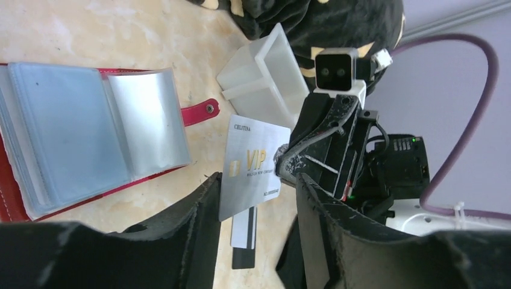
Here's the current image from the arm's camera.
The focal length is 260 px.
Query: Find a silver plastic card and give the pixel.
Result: (256,165)
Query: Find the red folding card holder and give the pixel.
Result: (72,138)
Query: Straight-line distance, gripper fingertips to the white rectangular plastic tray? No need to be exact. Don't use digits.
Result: Twenty-one centimetres
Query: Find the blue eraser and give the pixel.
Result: Not in the image
